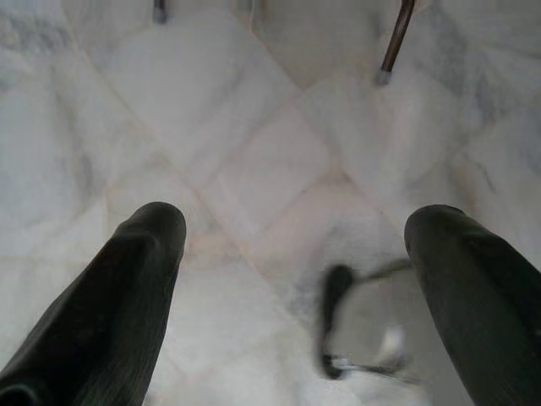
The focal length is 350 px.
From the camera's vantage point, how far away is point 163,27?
66.4cm

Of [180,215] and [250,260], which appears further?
[250,260]

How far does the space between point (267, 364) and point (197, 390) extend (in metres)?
0.13

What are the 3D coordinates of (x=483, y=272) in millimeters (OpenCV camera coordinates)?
(41, 14, 67)

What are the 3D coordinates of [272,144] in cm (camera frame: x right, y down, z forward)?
(-0.3, -10.9, 63.8)

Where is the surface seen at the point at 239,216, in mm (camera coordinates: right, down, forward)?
(-63, 24, 630)

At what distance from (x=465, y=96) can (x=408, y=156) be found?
156mm

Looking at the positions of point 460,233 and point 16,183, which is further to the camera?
point 16,183

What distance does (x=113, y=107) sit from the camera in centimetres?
65.5

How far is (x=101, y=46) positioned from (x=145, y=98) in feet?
0.46

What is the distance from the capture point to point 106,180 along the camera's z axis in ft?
2.11

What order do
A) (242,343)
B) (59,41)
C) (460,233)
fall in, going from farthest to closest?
(59,41) → (242,343) → (460,233)

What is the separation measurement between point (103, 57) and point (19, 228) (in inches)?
14.27

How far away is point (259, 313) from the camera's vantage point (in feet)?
2.01

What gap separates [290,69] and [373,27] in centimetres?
17.8

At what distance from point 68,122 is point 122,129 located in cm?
11.1

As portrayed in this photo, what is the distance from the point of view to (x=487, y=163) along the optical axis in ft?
2.05

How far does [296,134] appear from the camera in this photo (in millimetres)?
638

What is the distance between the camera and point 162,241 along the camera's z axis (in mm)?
81

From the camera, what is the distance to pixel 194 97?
2.132ft

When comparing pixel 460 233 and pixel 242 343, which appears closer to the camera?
pixel 460 233

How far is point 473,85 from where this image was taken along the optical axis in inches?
25.11

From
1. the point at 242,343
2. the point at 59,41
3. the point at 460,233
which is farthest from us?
the point at 59,41
